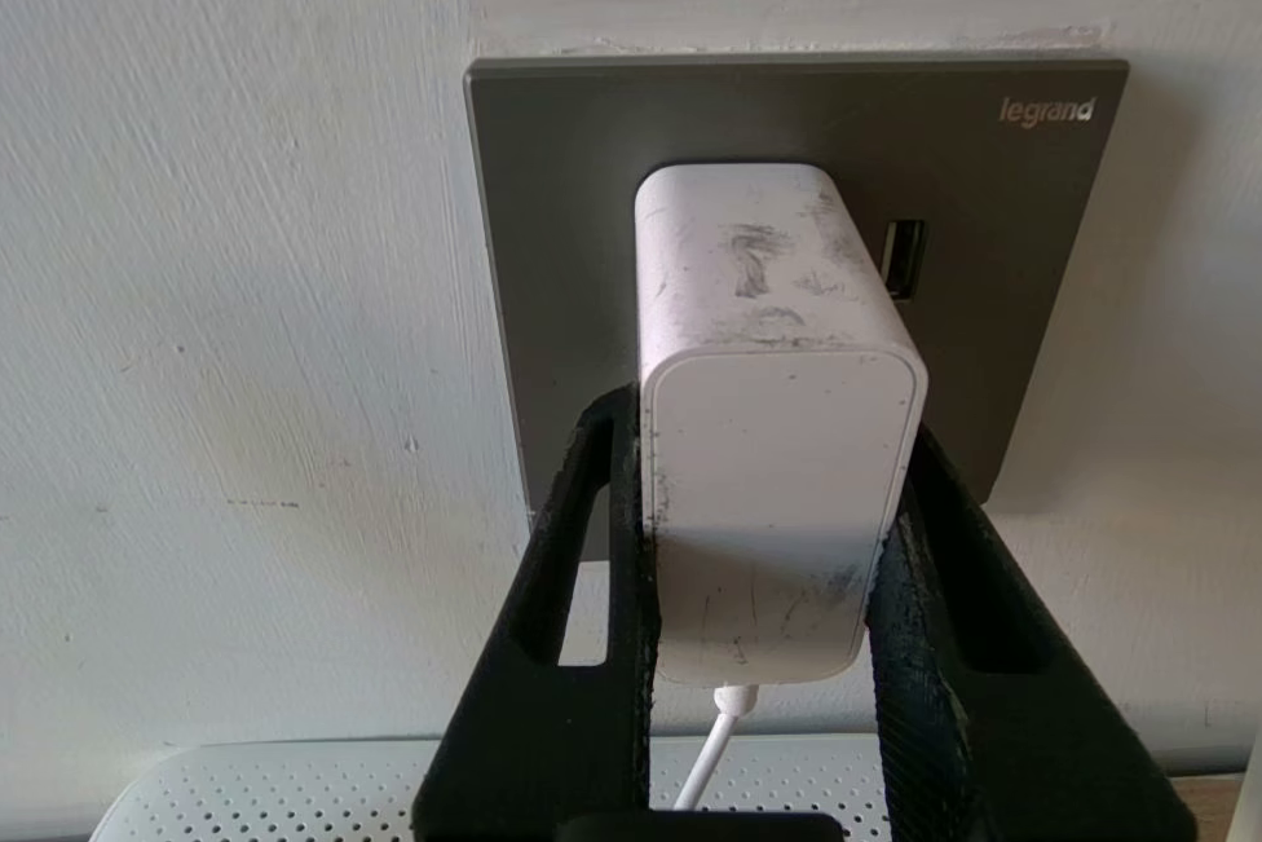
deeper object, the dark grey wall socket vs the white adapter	The dark grey wall socket.
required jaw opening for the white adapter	2.9cm.
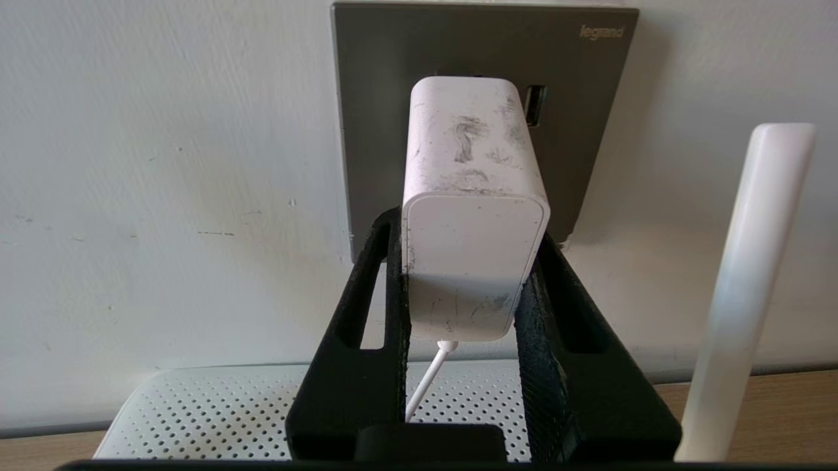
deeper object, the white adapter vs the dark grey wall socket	The dark grey wall socket.
